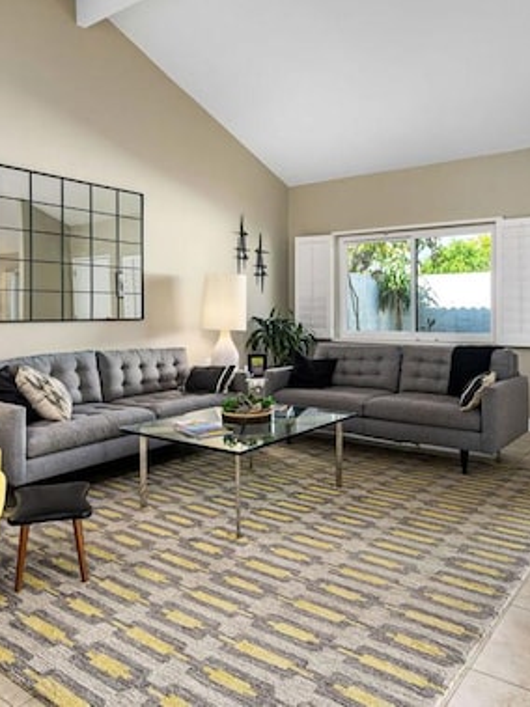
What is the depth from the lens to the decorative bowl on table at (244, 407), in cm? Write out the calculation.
Edges: (222, 408), (272, 408)
Real size parallel to the image plane ≈ 31.1 cm
Apparent size = 272 − 222 = 50 px
Focal length ≈ 620 px
Distance = focal length × real size / apparent size = 620 × 31.1 / 50 = 385.6 cm
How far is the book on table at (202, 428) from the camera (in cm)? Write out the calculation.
Edges: (175, 430), (224, 428)
Real size parallel to the image plane ≈ 30.0 cm
Apparent size = √((224 − 175)² + (430 − 428)²) = 49 px
Distance = focal length × real size / apparent size = 620 × 30.0 / 49 = 379.6 cm
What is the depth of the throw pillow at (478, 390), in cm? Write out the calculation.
Edges: (491, 371), (462, 411)
Real size parallel to the image plane ≈ 35.0 cm
Apparent size = √((491 − 462)² + (411 − 371)²) = 49 px
Distance = focal length × real size / apparent size = 620 × 35.0 / 49 = 442.9 cm
